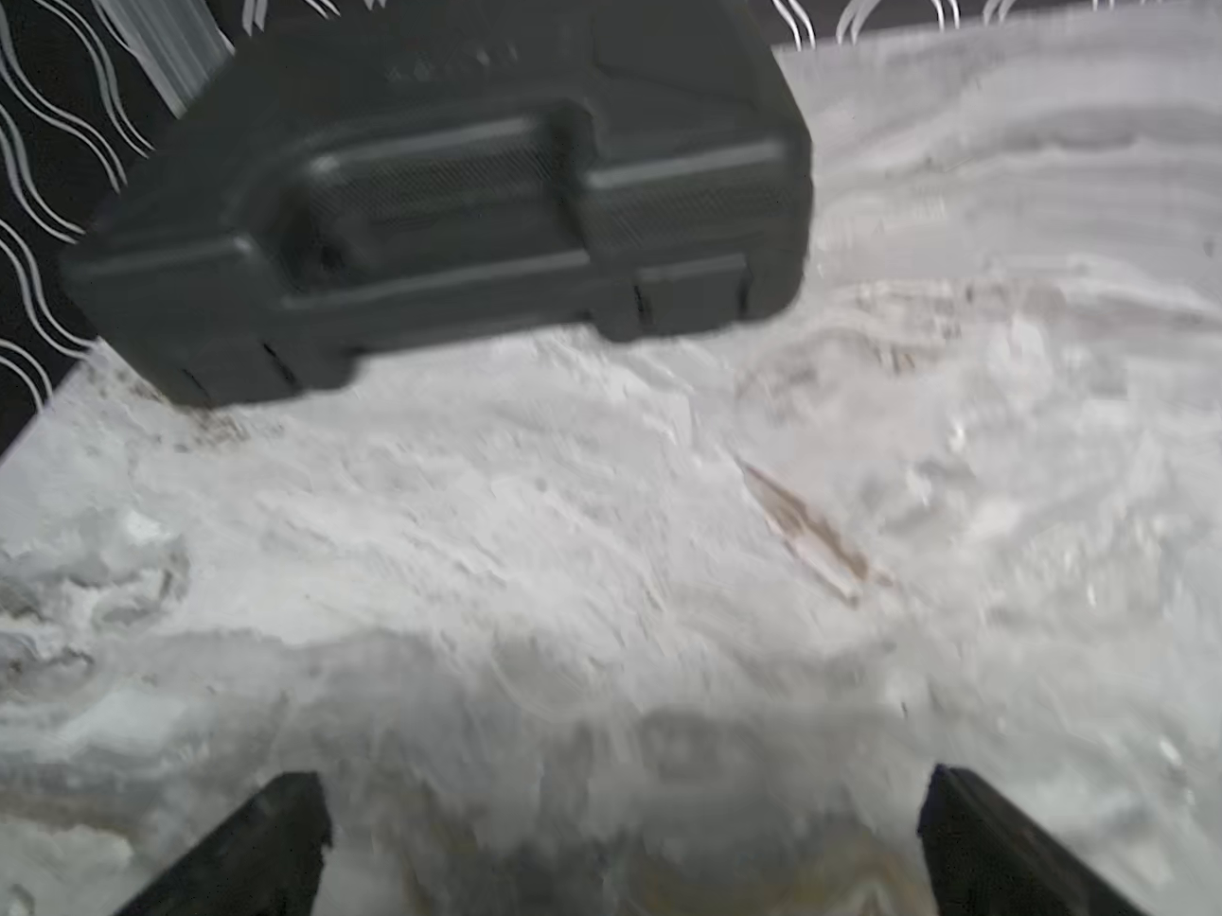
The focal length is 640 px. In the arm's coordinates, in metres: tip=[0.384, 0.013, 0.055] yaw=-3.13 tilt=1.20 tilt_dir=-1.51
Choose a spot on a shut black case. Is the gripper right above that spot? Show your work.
Shut black case: pixel (441, 172)
Where the gripper would land: (658, 876)
Error right in the picture ~ -0.061 m
Error up in the picture ~ 0.179 m
Picture right, in the arm's axes = (cos(yaw), sin(yaw)) = (cos(-3.13), sin(-3.13)) = (-1.000, -0.012)
Picture up, in the arm's axes = (-sin(yaw), cos(yaw)) = (0.012, -1.000)
Move = error right * picture right + error up * picture up = -0.061 * (-1.000, -0.012) + 0.179 * (0.012, -1.000) = (0.063, -0.178) m
Goal = tip + move = (0.384, 0.013) + (0.063, -0.178) = (0.447, -0.165) m
Length of the move = sqrt(0.063**2 + (-0.178)**2) = 0.189 m
Lined up (within 0.02 m)? 0.189 >= 0.02, so no
